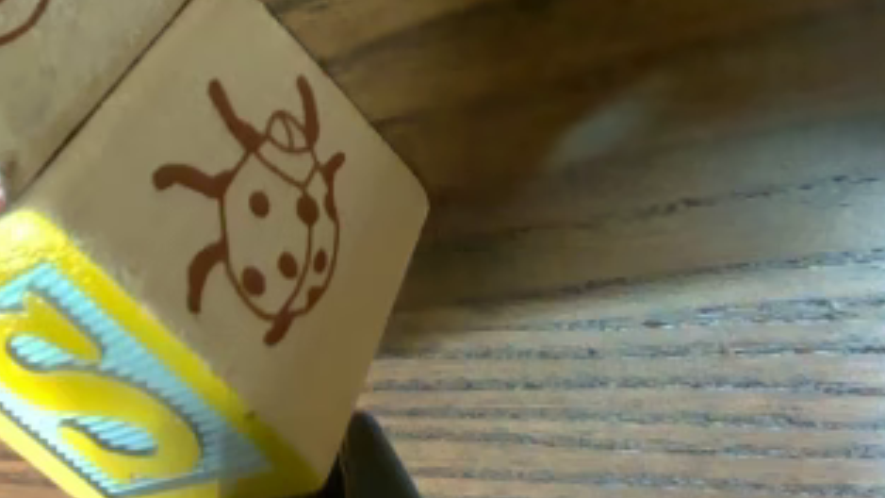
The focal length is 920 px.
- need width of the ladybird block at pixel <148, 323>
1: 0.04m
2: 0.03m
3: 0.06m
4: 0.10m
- 1: 0.04m
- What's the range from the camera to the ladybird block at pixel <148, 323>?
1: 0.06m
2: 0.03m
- 1: 0.06m
